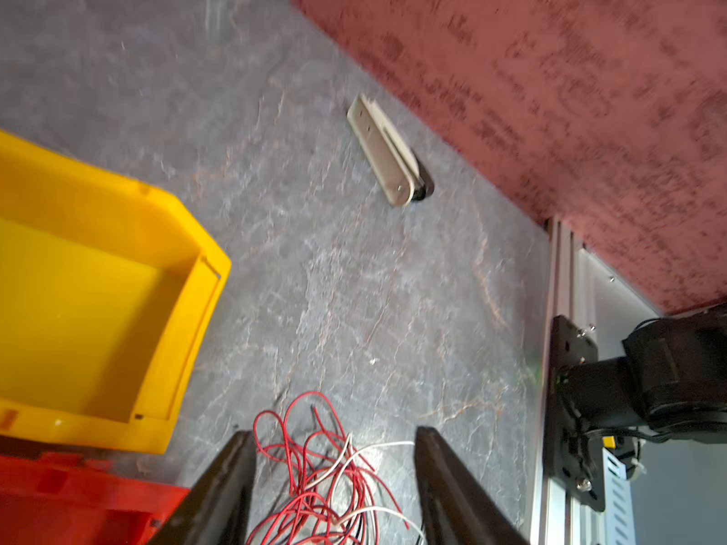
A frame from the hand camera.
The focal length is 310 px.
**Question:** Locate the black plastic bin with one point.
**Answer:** I can't see the black plastic bin here.

